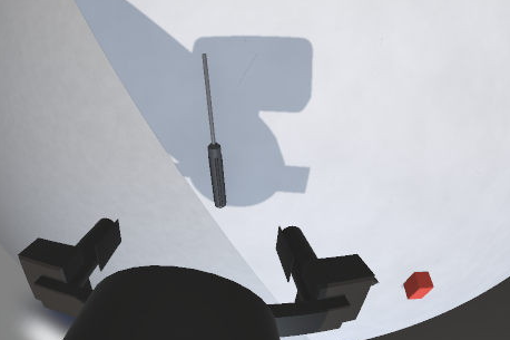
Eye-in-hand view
left or right for the block
Answer: Right
nearest to the jaws — the point at x=463, y=55 or the screwdriver?
Answer: The screwdriver
Say the move that gets the fingers lined up with the point at x=381, y=118.
Answer: 13.2 centimetres right, 5.7 centimetres up
For alignment with the point at x=262, y=222, is a left correction of the hand required? Answer yes or no.
Answer: No
Measured only along the gripper's pointing direction, how far away from the fingertips is the block?
Answer: 6.7 centimetres
Would a 2 centimetres advance of the TCP along its approach vector fall short of the point at x=381, y=118? Answer yes or no.
Answer: Yes
In the picture from the camera on the wrist, what's the up/down difference between the block and the gripper's direction line?
Answer: 14.4 centimetres down
